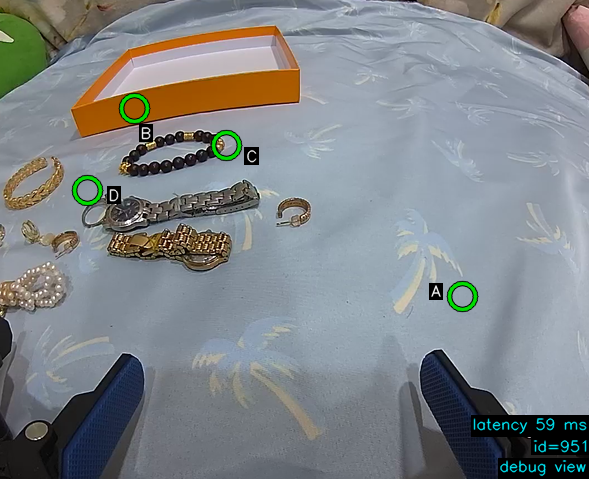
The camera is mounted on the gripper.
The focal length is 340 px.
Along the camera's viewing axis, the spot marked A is 0.142 m out.
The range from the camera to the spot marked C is 0.234 m.
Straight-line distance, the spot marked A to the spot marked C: 0.180 m.
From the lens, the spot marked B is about 0.260 m away.
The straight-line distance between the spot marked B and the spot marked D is 0.097 m.
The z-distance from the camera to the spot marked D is 0.205 m.
